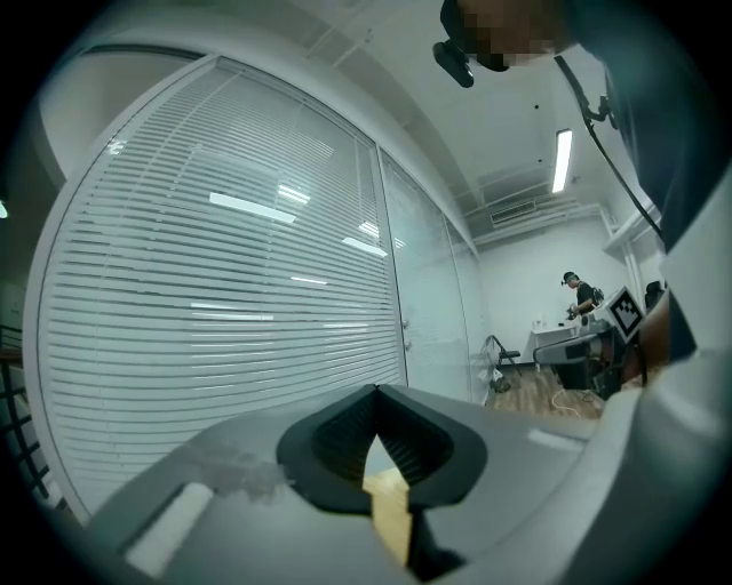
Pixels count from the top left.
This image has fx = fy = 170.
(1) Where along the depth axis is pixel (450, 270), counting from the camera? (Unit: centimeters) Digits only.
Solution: 149.6
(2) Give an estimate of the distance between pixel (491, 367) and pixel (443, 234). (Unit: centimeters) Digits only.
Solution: 242.0
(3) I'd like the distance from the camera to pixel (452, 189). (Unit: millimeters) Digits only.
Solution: 2757
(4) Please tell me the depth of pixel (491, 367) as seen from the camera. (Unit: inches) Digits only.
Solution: 95.7
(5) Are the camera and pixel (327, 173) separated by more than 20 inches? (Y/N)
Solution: Y
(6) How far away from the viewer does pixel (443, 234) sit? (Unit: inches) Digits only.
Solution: 63.9
